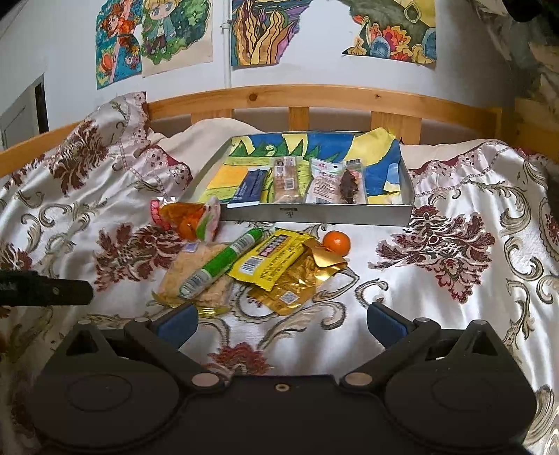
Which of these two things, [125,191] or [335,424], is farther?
[125,191]

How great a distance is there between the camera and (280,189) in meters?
0.366

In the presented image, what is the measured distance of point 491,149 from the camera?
0.317m

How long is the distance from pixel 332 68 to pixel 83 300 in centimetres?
64.1

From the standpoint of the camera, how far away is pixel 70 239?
0.863 feet

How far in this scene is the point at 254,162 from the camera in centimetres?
50.0

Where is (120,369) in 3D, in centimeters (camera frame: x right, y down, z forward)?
(-4.2, 3.3, 5.2)

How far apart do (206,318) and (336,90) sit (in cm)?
50.8

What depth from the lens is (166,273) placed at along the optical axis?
26.6 centimetres

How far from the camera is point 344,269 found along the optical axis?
262mm

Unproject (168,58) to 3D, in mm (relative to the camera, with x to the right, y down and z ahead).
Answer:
(-330, -527, 561)

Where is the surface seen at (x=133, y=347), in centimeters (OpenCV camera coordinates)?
(-5.0, 3.5, 7.1)

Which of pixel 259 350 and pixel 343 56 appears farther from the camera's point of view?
pixel 343 56

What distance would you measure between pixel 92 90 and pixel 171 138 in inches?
22.05

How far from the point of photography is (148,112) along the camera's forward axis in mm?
597

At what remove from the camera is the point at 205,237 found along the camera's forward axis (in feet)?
1.027

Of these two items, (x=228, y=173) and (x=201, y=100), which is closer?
(x=228, y=173)

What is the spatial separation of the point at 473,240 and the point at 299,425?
0.991 feet

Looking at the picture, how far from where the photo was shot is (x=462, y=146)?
40.1 centimetres

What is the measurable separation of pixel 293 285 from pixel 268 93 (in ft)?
1.524

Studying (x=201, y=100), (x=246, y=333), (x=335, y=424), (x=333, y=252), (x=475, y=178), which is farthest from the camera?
(x=201, y=100)

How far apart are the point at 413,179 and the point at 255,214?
0.873ft

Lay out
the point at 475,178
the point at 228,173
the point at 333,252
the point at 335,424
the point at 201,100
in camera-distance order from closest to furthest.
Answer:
the point at 335,424 < the point at 333,252 < the point at 475,178 < the point at 228,173 < the point at 201,100
